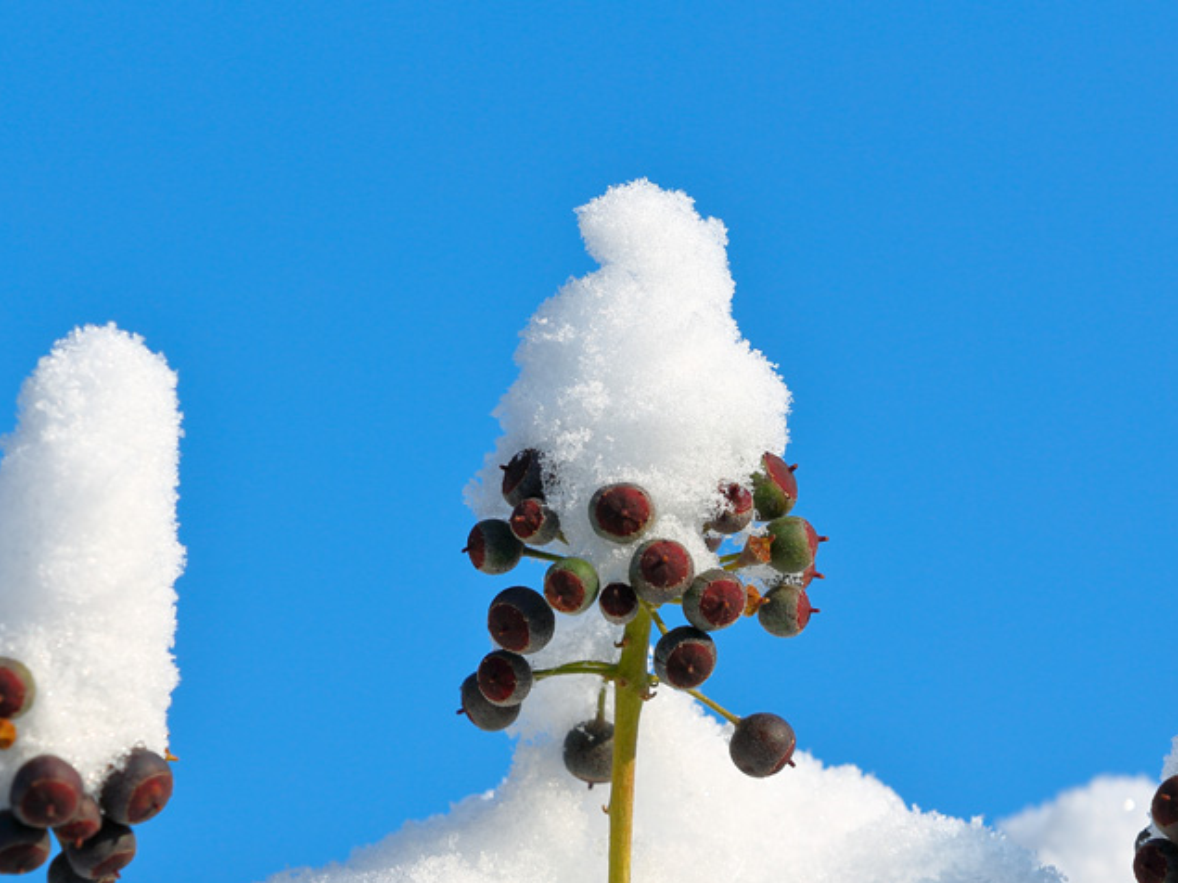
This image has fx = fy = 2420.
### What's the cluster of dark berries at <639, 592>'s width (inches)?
I'd say 1.5 inches.

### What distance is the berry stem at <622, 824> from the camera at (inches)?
11.2 inches or so.

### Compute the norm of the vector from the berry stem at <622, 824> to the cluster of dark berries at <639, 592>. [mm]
Roughly 30 millimetres.

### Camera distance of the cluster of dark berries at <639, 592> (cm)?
It's 27.3 centimetres away.

